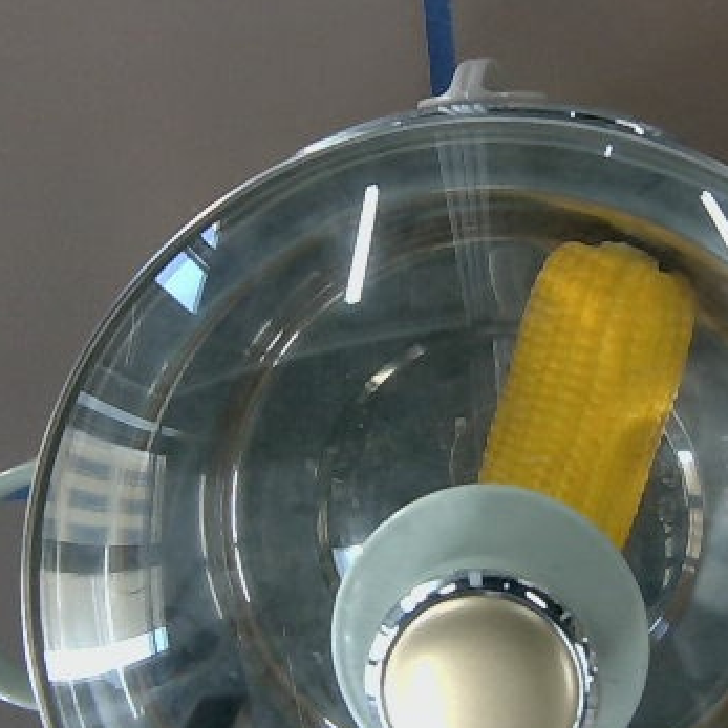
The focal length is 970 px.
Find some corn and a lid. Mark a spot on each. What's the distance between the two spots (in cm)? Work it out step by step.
Corn: pixel (605, 328), depth ~ 27.6 cm
Lid: pixel (298, 372), depth ~ 30.2 cm
Offset across the image ~ 9.3 cm
Depth offset = 30.2 - 27.6 = 2.6 cm
Distance = sqrt(offset across the image**2 + depth offset**2) = sqrt(9.3**2 + 2.6**2) = 9.7 cm
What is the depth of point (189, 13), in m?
0.376
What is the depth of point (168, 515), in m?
0.278
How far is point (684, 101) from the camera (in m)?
0.362
